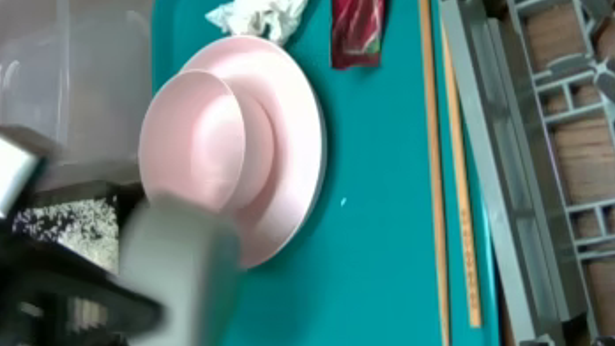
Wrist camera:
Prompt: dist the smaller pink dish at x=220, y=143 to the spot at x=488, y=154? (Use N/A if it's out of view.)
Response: About 26.2 centimeters

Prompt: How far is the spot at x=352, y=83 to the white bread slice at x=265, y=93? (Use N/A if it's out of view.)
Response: N/A

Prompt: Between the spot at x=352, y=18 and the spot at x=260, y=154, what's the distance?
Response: About 11.7 centimeters

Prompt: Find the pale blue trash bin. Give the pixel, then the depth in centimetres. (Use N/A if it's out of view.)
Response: N/A

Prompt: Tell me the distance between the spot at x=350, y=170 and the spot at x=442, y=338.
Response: About 13.1 centimeters

